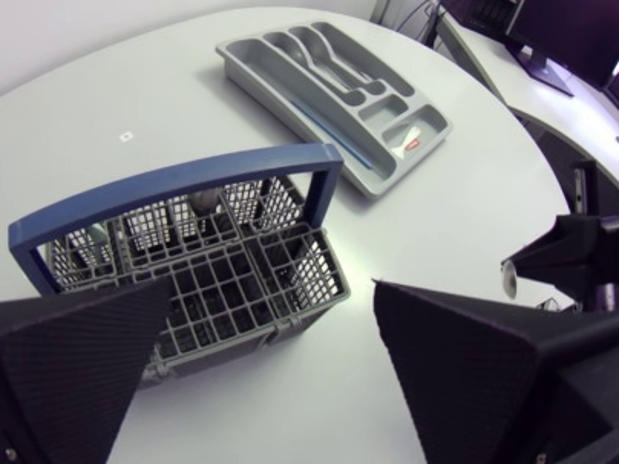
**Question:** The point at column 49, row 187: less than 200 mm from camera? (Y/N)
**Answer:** N

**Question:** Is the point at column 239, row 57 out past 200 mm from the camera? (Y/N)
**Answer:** Y

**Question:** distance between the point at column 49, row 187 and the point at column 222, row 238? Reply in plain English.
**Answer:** About 292 mm, straight-line.

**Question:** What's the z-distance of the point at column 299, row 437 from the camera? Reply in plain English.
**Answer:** Approximately 309 mm.

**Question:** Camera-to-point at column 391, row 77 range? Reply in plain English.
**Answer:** Maybe 618 mm.

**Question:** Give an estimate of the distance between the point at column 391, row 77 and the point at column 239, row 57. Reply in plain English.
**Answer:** Estimated: 294 mm.

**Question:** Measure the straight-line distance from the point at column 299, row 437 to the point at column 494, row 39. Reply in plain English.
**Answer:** Close to 1479 mm.

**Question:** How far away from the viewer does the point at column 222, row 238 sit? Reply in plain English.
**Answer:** It's 266 mm away.

